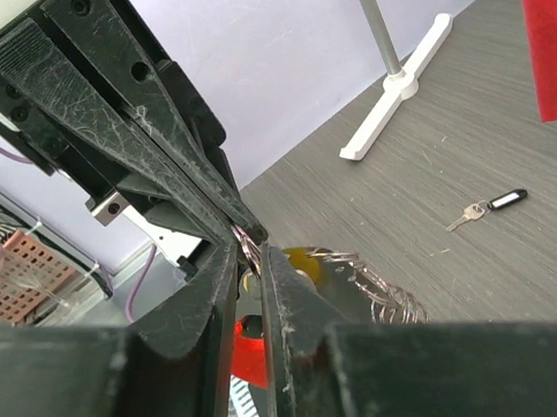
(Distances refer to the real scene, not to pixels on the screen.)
Euclidean pixel [420, 160]–pixel [128, 240]: 22.8 inches.
Euclidean pixel [134, 151]–pixel [454, 35]: 33.0 inches.
Euclidean pixel [323, 60]–pixel [1, 212]: 26.0 inches.
pixel [134, 151] depth from viewpoint: 6.6 inches.
pixel [420, 160] depth estimate: 27.5 inches.
